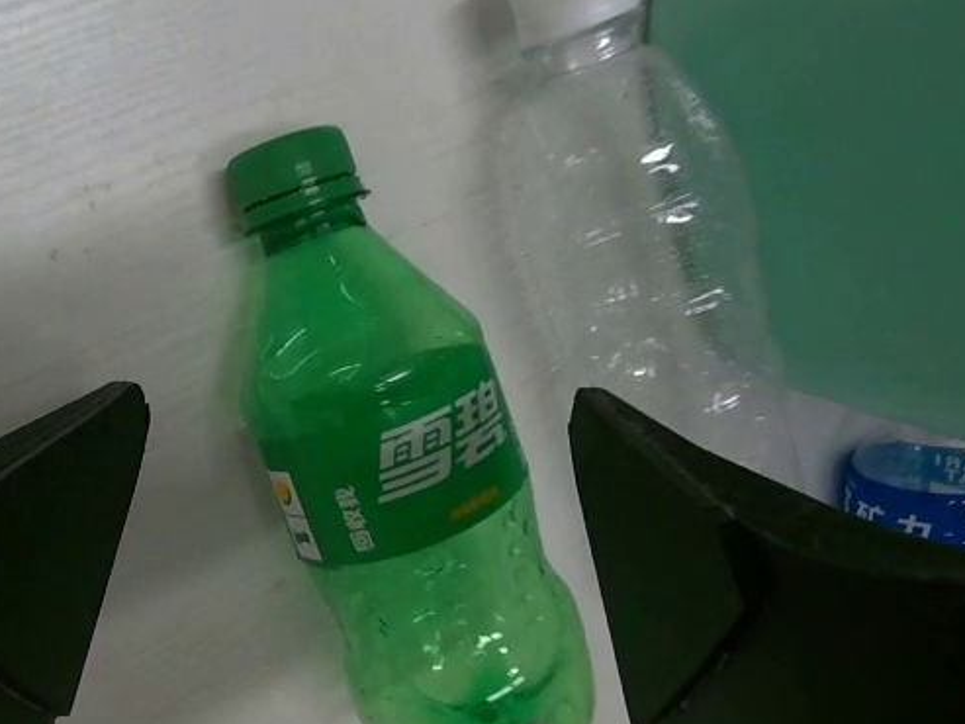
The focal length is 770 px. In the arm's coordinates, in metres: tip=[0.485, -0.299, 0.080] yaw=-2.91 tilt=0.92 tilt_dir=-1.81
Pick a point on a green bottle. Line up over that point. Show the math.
Green bottle: at (376, 411)
Where the gripper would land: (324, 392)
Error right in the image ~ 0.007 m
Error up in the image ~ -0.004 m
Image right, in the arm's axes = (cos(yaw), sin(yaw)) = (cos(-2.91), sin(-2.91)) = (-0.973, -0.230)
Image up, in the arm's axes = (-sin(yaw), cos(yaw)) = (0.230, -0.973)
Move = error right * image right + error up * image up = 0.007 * (-0.973, -0.230) + (-0.004) * (0.230, -0.973) = (-0.008, 0.002) m
Goal = tip + move = (0.485, -0.299) + (-0.008, 0.002) = (0.477, -0.297) m
Distance to move = sqrt((-0.008)**2 + 0.002**2) = 0.008 m
Lined up to begin with (within 0.02 m)? 0.008 < 0.02, so yes
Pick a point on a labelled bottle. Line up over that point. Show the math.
Labelled bottle: at (633, 229)
Where the gripper would land: (324, 392)
Error right in the image ~ 0.092 m
Error up in the image ~ 0.034 m
Image right, in the arm's axes = (cos(yaw), sin(yaw)) = (cos(-2.91), sin(-2.91)) = (-0.973, -0.230)
Image up, in the arm's axes = (-sin(yaw), cos(yaw)) = (0.230, -0.973)
Move = error right * image right + error up * image up = 0.092 * (-0.973, -0.230) + 0.034 * (0.230, -0.973) = (-0.082, -0.054) m
Goal = tip + move = (0.485, -0.299) + (-0.082, -0.054) = (0.403, -0.353) m
Distance to move = sqrt((-0.082)**2 + (-0.054)**2) = 0.098 m
Lined up to begin with (within 0.02 m)? 0.098 >= 0.02, so no
